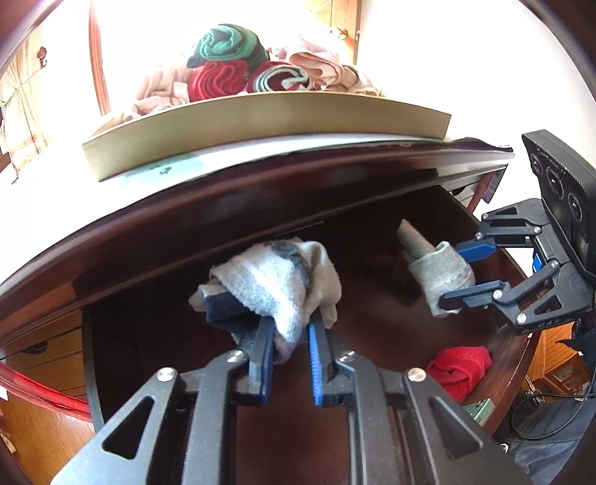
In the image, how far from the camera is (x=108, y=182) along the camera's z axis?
101 millimetres

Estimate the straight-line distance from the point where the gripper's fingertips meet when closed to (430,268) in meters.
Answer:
0.123

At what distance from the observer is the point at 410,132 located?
0.155 m

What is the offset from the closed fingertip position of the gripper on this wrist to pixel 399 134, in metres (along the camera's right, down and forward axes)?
(0.090, -0.133, 0.023)

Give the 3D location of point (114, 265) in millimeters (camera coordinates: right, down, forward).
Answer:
(-88, 6, 90)

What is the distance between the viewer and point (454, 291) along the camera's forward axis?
5.84 inches

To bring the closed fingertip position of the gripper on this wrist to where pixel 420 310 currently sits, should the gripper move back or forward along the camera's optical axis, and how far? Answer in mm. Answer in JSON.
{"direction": "forward", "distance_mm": 88}

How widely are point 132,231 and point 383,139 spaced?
0.165 meters

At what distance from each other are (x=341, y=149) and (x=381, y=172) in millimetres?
40

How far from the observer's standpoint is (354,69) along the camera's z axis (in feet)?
0.682

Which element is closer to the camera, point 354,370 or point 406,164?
point 354,370

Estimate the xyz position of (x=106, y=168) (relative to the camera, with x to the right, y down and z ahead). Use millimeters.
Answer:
(-115, -54, 100)

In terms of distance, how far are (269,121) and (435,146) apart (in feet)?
0.497

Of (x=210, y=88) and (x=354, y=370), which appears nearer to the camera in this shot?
(x=354, y=370)

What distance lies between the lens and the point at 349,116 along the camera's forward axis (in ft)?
0.431

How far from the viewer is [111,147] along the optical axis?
92 millimetres

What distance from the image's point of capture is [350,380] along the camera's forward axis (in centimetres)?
6.7

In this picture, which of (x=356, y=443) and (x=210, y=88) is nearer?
(x=356, y=443)

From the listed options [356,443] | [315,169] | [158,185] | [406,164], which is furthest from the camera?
[406,164]

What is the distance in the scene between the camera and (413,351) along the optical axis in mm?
188

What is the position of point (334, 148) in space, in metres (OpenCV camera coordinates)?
(0.026, -0.061, 0.121)

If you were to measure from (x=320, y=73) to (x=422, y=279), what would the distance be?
23.4cm

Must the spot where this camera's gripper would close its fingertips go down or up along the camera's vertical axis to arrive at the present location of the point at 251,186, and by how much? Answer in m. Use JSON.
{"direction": "up", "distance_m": 0.066}

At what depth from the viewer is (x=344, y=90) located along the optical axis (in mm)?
221

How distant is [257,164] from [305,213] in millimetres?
45

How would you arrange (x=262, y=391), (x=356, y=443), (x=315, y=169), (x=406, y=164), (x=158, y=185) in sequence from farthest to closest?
(x=406, y=164) → (x=315, y=169) → (x=158, y=185) → (x=262, y=391) → (x=356, y=443)

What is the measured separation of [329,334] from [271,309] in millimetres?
28
